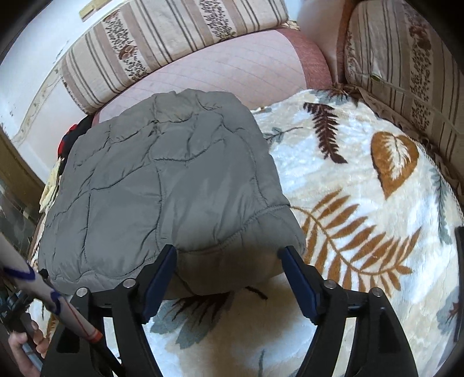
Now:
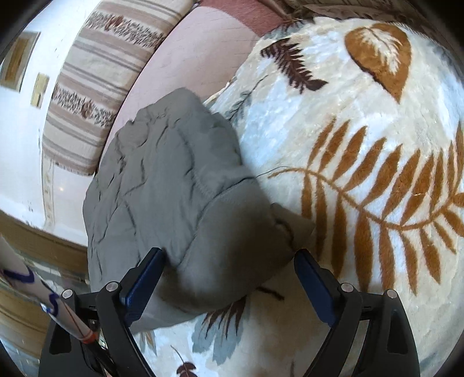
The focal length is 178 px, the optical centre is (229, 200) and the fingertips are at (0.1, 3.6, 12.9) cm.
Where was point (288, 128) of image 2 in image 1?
[307, 179]
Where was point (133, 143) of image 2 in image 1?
[172, 116]
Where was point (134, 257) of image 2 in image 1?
[152, 222]
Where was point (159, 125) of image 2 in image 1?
[213, 117]
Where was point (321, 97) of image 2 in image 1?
[338, 170]
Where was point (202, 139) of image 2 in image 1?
[263, 158]
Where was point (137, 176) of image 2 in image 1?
[179, 150]
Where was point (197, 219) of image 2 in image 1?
[249, 218]
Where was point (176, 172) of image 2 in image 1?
[237, 172]
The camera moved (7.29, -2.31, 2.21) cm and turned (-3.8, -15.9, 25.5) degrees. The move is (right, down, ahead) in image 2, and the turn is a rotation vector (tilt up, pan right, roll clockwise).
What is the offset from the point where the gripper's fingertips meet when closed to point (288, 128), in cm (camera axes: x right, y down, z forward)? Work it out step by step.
Match in image 1: (307, 179)
Lens distortion: significant, but it mostly cancels in the depth
Corrected for the turn = (307, 179) rotated by (3.8, 15.9, -25.5) degrees = (352, 112)
Disparity in x = 352 - 288 = 64 px
Pixels from centre = 352 - 229 = 123 px
Depth = (focal length · move right - pixels from centre · move ahead) / disparity = (178 · 7.29 - 123 · 2.21) / 64 = (1297.62 - 271.83) / 64 = 1025.79 / 64 = 16.0 cm
Right of the camera ≈ 6.0 cm
Down from the camera ≈ -7.3 cm
From the fingertips = (right, down, depth) - fingertips = (6.0, -7.3, 16.0) - (0.1, 3.6, 12.9) = (5.9, -10.9, 3.1) cm
If I closed now, would that point be between the fingertips? no
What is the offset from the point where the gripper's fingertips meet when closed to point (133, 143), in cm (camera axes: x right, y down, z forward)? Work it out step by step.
Match in image 1: (172, 116)
Lens distortion: too large to triangulate
Depth by eye ≈ 21.4 cm
Right of the camera ≈ -13.3 cm
Down from the camera ≈ -7.9 cm
From the fingertips = (right, down, depth) - fingertips = (-13.3, -7.9, 21.4) - (0.1, 3.6, 12.9) = (-13.4, -11.5, 8.5) cm
If I closed now, would that point be between the fingertips? no
